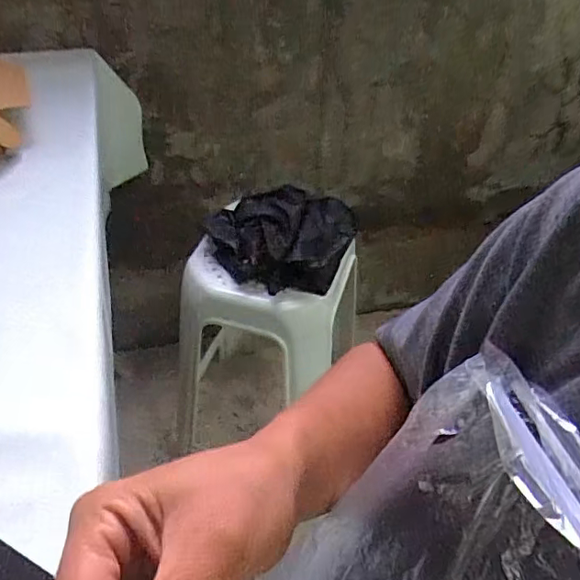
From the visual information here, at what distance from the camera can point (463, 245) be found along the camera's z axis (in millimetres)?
1653

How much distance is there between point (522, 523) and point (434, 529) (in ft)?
0.119

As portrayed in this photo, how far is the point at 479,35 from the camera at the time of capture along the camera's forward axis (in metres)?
1.328

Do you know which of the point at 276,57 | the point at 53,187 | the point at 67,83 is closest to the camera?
the point at 53,187

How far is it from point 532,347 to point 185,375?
1.235m

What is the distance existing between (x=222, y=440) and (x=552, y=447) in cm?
129.2

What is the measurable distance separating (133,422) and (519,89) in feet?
4.490

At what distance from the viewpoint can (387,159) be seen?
1515mm

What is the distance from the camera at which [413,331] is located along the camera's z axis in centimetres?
33.3

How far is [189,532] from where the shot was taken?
0.167 metres

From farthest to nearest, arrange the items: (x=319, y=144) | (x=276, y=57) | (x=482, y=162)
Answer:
(x=482, y=162) → (x=319, y=144) → (x=276, y=57)

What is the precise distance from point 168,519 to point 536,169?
1720 millimetres

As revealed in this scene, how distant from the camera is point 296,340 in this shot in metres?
0.909

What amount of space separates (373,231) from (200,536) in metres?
1.470

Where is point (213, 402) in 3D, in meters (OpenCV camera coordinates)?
(-0.205, 0.301, 1.425)

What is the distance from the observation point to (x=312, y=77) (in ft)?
4.095

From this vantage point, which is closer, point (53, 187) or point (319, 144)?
point (53, 187)

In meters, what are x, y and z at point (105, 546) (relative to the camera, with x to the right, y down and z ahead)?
(-0.057, 0.080, 0.163)

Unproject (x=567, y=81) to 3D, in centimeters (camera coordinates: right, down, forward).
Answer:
(76.8, -57.8, 153.3)

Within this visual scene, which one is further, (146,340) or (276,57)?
(146,340)

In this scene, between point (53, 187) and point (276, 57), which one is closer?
point (53, 187)

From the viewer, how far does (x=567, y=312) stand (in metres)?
0.226

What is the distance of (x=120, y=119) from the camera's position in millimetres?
1206
